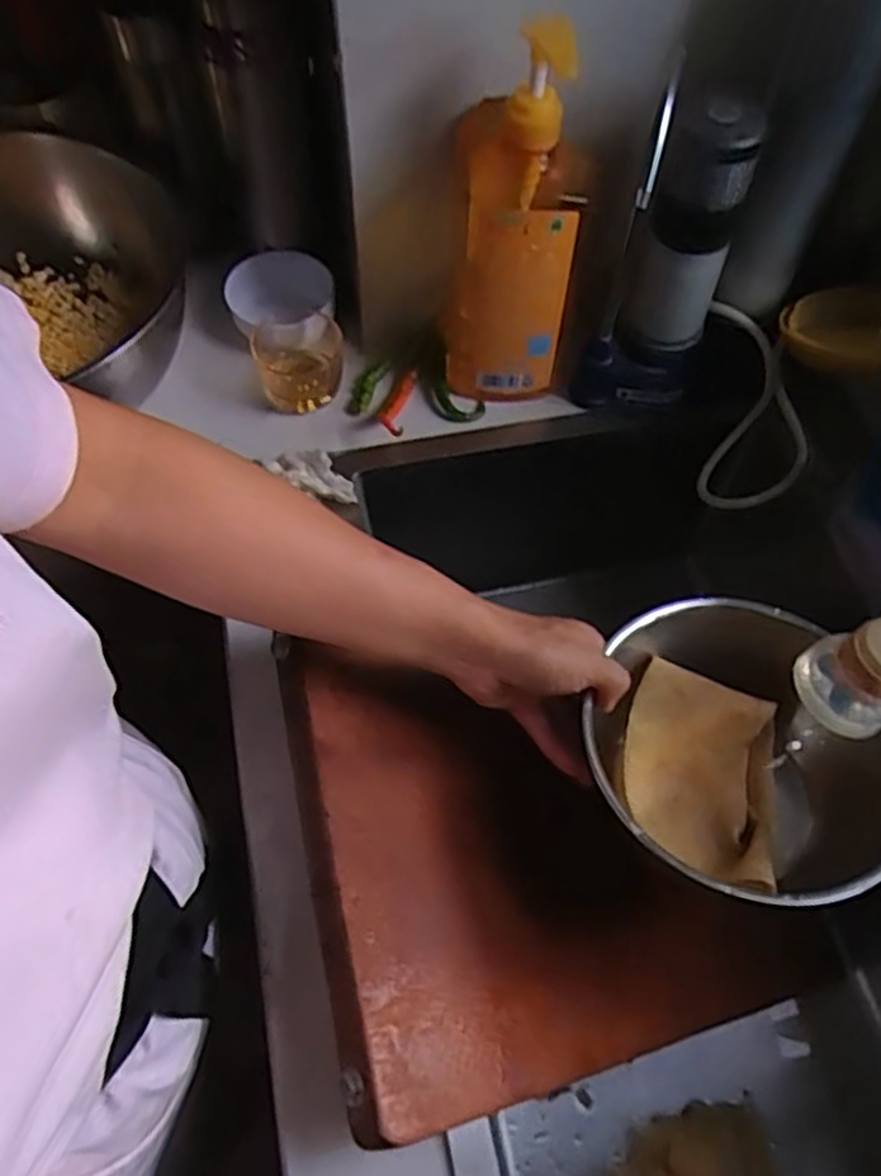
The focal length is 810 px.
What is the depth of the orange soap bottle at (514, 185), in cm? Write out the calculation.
Edge pixels: (538, 15), (509, 401)
Actual span ~ 27.5 cm
Span in the image = sqrt((538 - 509)**2 + (401 - 15)**2) = 387 px
Distance = focal length * actual span / span in the image = 810 * 27.5 / 387 = 57.6 cm
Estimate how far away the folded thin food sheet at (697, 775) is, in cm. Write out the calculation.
Edge pixels: (698, 674), (698, 874)
Actual span ~ 12.5 cm
Span in the image = 874 - 674 = 200 px
Distance = focal length * actual span / span in the image = 810 * 12.5 / 200 = 50.6 cm
